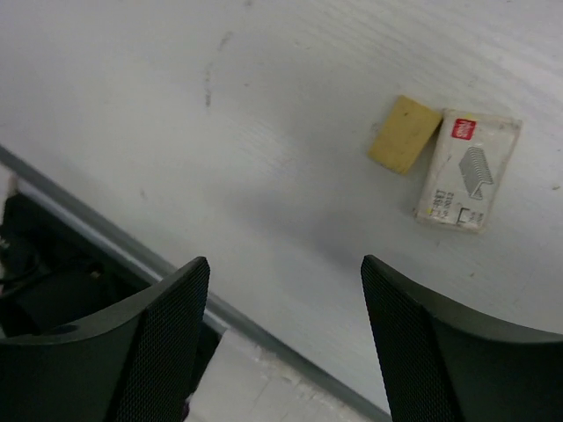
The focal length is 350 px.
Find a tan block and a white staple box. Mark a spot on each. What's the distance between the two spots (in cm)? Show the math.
Tan block: at (405, 134), depth ≈ 16.0 cm
White staple box: at (468, 170), depth ≈ 15.3 cm
Difference in the image plane ≈ 3.1 cm
Depth difference = 16.0 − 15.3 = 0.7 cm
Straight-line distance = √(difference in the image plane² + depth difference²) = √(3.1² + 0.7²) = 3.2 cm
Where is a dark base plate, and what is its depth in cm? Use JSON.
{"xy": [54, 291], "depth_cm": 21.5}
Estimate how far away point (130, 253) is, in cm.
25.0
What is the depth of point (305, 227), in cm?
20.2
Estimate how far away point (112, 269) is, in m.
0.25
